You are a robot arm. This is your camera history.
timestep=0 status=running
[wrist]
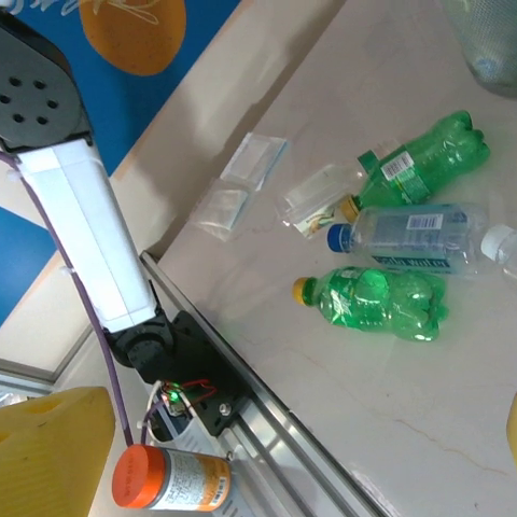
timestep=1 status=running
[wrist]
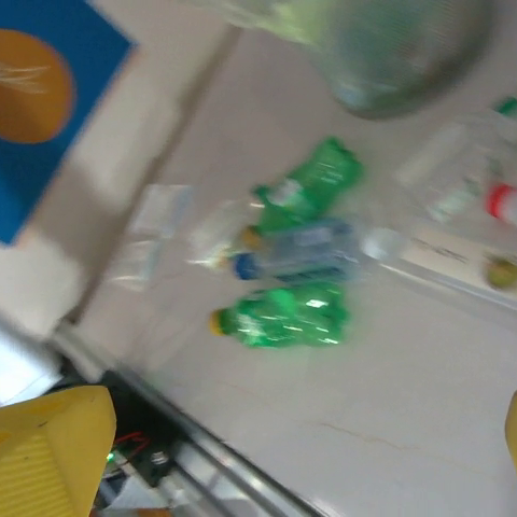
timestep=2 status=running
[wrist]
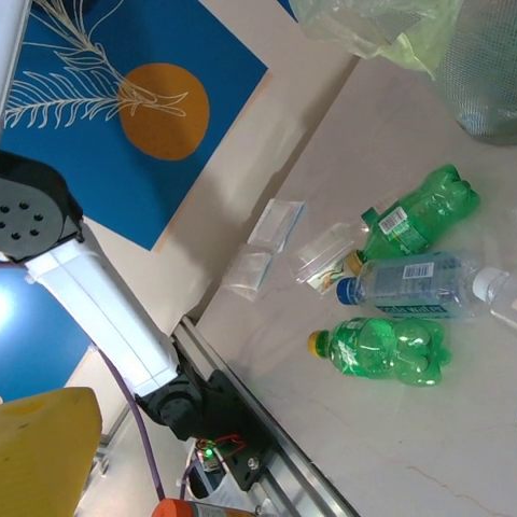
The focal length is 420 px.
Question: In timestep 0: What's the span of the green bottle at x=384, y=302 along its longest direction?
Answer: I make the green bottle at x=384, y=302 about 16.0 cm.

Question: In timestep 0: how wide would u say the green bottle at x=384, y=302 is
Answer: Probably around 5.9 cm.

